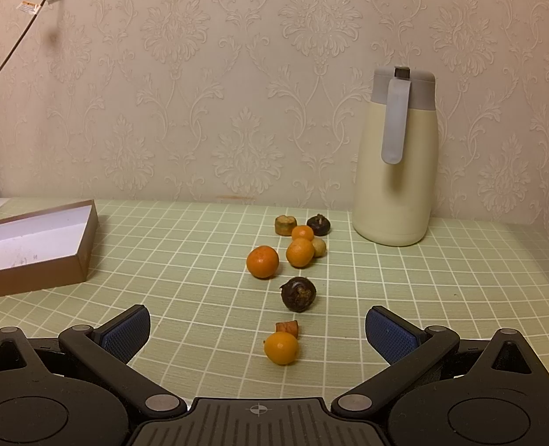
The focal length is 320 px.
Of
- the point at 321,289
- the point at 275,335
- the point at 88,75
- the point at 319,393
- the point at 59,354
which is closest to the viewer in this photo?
the point at 59,354

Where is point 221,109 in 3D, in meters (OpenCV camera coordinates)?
(-0.095, -0.208, 0.574)

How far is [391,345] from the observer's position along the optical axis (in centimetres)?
10.9

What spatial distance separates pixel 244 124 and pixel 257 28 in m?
0.180

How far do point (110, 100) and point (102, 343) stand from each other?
0.643 meters

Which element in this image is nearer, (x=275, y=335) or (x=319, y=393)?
(x=319, y=393)

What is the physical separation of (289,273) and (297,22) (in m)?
0.412

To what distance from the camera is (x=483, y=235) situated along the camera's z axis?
0.521 metres

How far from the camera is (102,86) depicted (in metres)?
0.574

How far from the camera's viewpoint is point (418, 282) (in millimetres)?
413

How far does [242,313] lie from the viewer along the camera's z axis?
369 mm

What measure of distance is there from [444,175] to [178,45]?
1.811 feet

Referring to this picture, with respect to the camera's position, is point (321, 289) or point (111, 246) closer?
point (321, 289)

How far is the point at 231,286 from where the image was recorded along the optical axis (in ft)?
1.354

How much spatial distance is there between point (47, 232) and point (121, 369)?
2.021ft

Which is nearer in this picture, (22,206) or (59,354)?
(59,354)

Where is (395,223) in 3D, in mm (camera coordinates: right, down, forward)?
(182, 1, 473)

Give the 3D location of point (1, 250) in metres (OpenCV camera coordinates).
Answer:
(-0.513, 0.051, 0.464)

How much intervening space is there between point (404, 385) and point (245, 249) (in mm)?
435

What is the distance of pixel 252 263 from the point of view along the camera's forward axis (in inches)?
16.45

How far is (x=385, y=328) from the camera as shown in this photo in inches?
4.52

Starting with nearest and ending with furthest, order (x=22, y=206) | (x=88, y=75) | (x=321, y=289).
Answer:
(x=321, y=289) < (x=88, y=75) < (x=22, y=206)

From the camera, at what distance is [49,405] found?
0.150 ft
